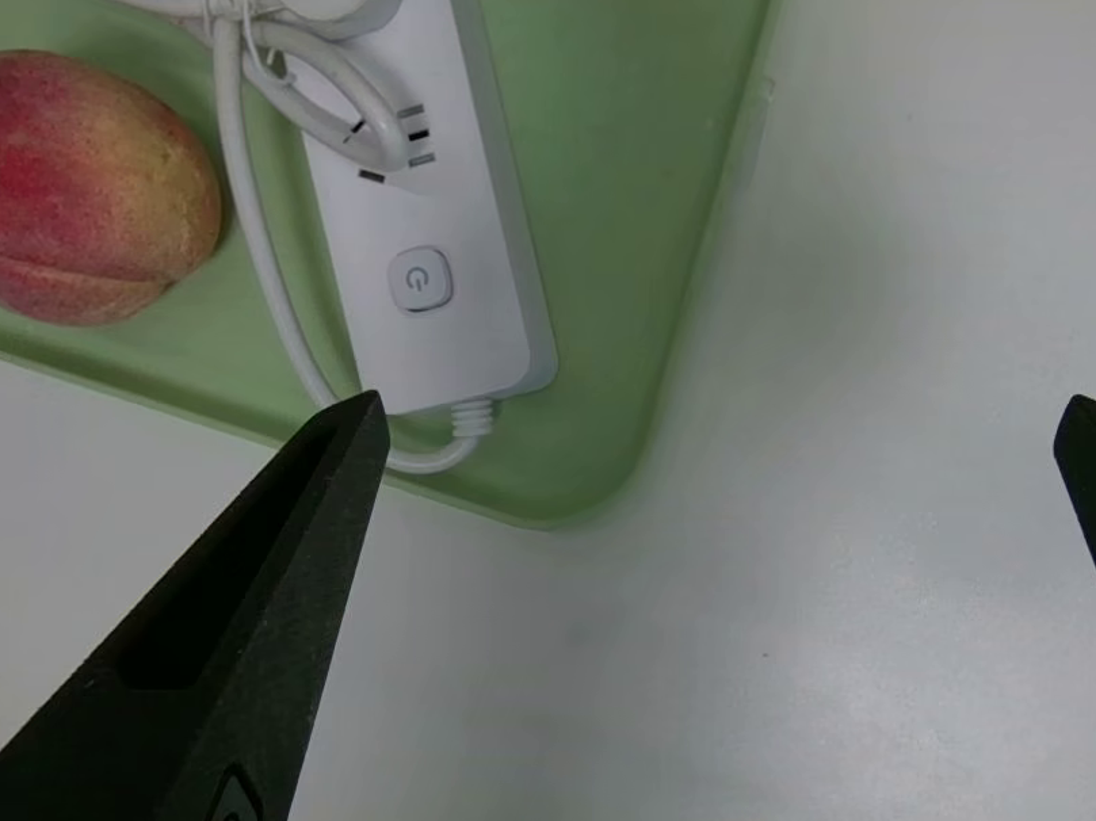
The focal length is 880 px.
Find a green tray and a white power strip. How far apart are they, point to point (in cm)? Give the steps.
Green tray: at (626, 46), depth ≈ 24.8 cm
White power strip: at (427, 225), depth ≈ 23.0 cm
Difference across the image ≈ 7.6 cm
Depth difference = 24.8 - 23.0 = 1.8 cm
Total distance = sqrt(difference across the image^2 + depth difference^2) = sqrt(7.6^2 + 1.8^2) = 7.8 cm
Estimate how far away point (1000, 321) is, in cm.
24.0
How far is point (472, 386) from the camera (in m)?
0.232
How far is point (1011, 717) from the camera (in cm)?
25.0
